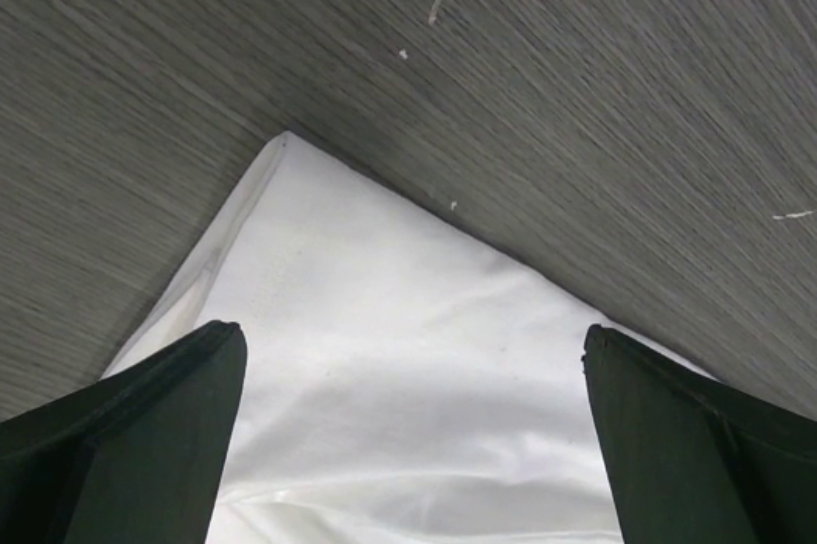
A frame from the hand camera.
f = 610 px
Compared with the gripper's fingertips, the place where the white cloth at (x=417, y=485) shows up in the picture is lower.
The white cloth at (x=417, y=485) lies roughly 0.138 metres from the fingertips.
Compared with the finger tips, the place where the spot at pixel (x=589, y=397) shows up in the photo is lower.
